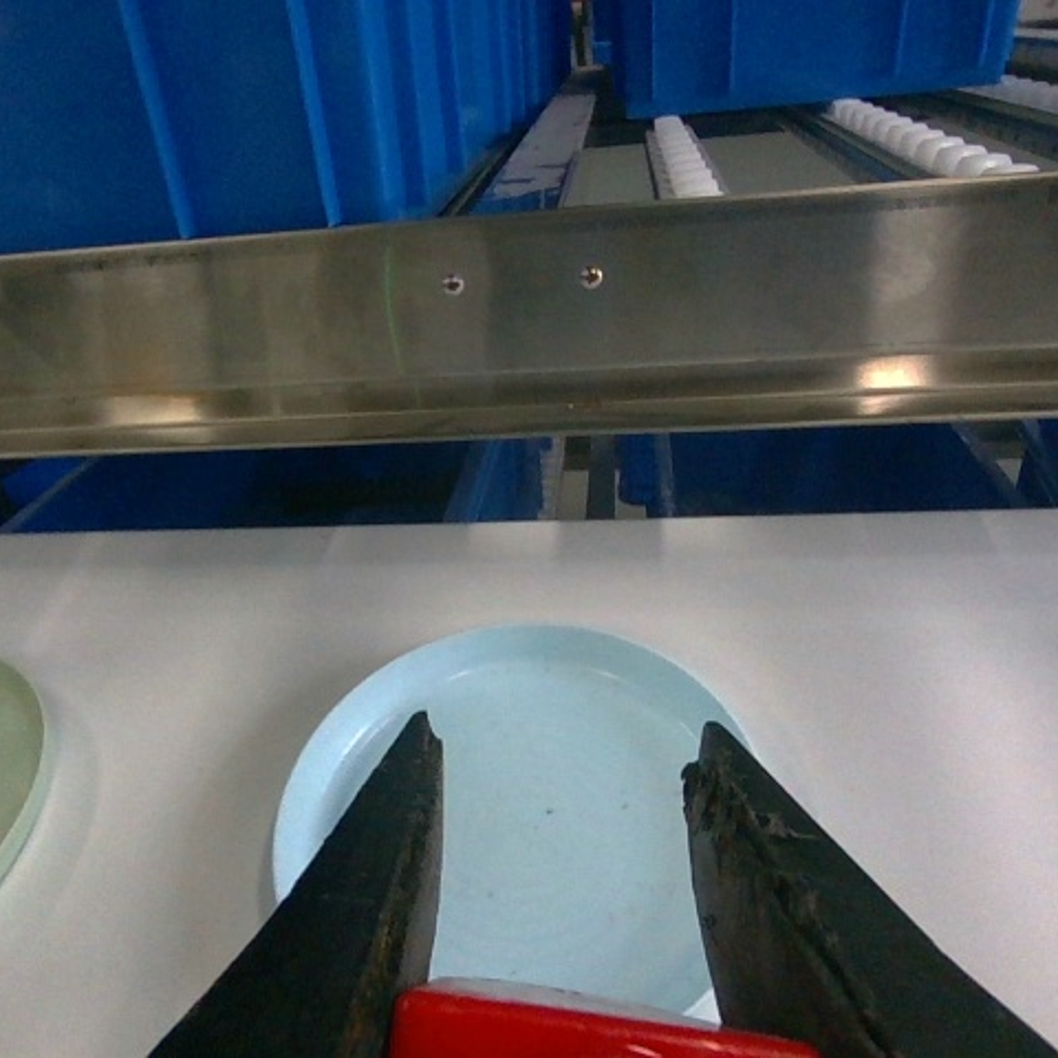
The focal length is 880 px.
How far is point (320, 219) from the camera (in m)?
0.361
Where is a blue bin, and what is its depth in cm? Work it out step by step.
Location: (684, 56)
Endpoints: (611, 59), (1006, 59)
Apparent size = 1006 - 611 = 395 px
Physical size ~ 33.1 cm
Depth = focal length * physical size / apparent size = 880 * 33.1 / 395 = 73.7 cm
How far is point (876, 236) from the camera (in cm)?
33.4
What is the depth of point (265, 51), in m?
0.330
